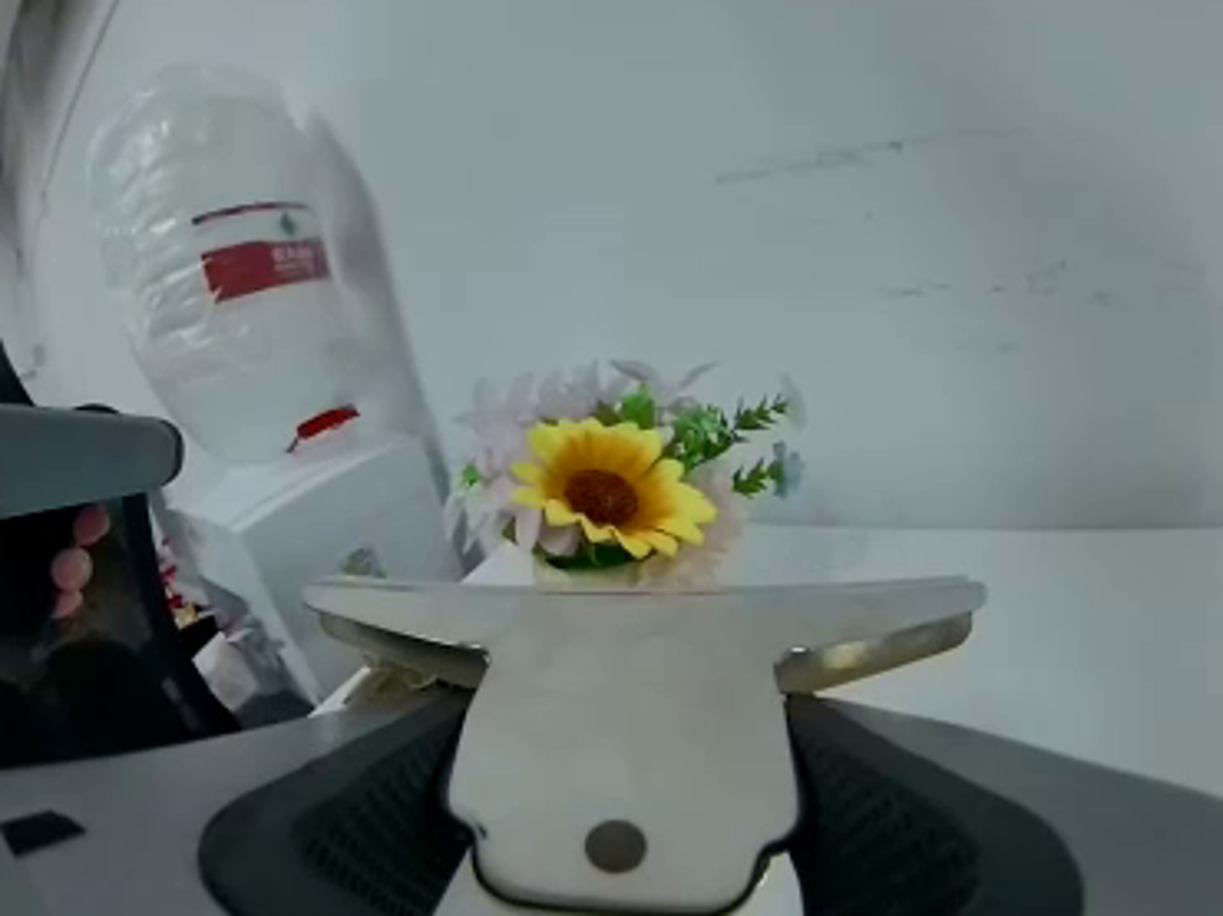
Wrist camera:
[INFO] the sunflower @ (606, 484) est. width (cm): 9
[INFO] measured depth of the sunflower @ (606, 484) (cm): 24
